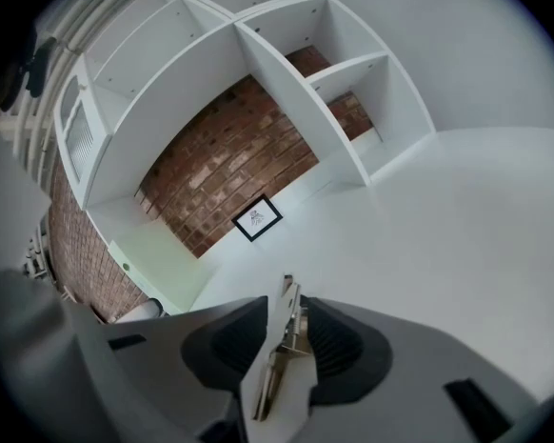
- Give me the depth of the point at x=201, y=252. Answer in cm.
- 67.0cm
- How much is the distance from the point at x=240, y=251 to the point at x=237, y=231? Answer in cm.
- 7.5cm
- Assess if the point at x=288, y=233 is at a larger distance from the camera than the point at x=237, y=231.
- no
- Check the photo: how much farther is the point at x=240, y=251 than the point at x=311, y=211? Answer in cm.
- 15.1cm
